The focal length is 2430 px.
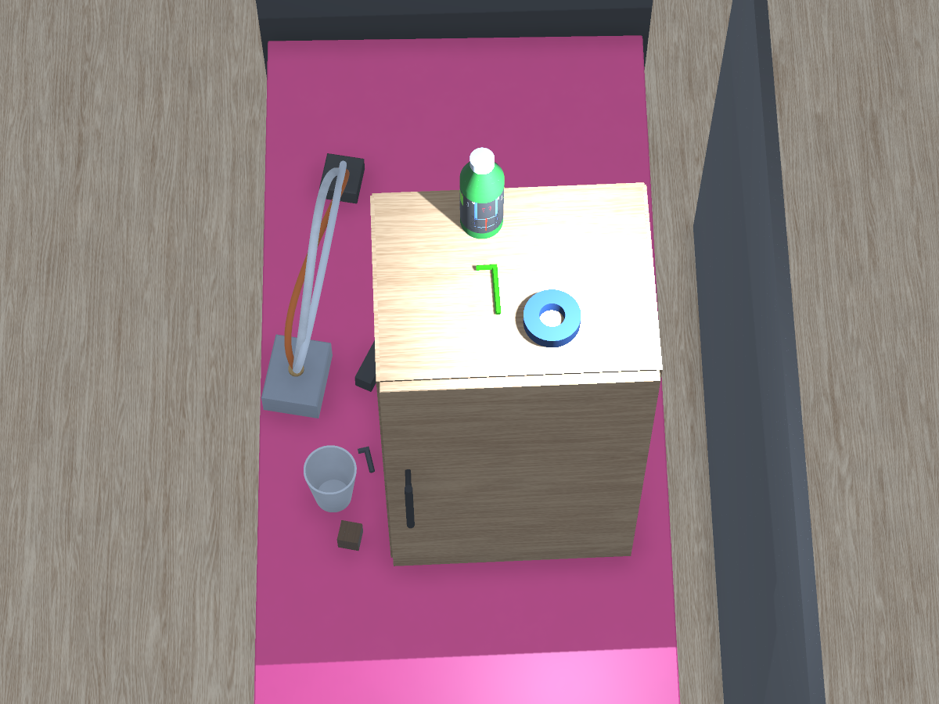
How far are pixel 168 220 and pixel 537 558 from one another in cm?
133.7

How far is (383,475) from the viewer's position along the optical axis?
140.76 inches

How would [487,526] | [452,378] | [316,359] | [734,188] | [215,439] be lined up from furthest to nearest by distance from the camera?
[215,439] > [734,188] > [316,359] > [487,526] > [452,378]

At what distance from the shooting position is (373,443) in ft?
11.802

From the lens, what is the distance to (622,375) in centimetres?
297.1

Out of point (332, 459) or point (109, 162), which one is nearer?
point (332, 459)

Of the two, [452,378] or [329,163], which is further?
[329,163]

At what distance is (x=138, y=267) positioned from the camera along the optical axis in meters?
4.495

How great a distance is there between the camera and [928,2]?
474.3 centimetres

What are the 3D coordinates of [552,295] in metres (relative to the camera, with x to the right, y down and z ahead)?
(0.103, -0.070, 2.997)

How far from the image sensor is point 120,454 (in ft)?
14.223

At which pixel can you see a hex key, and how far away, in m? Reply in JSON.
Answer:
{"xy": [368, 457], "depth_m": 3.579}

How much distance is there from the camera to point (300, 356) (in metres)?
3.521

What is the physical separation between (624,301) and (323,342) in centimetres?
72.9

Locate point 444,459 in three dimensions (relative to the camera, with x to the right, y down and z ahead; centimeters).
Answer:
(-3.3, 14.0, 316.2)

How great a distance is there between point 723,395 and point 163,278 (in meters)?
1.093

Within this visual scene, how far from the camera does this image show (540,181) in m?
3.787

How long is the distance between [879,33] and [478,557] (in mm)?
1710
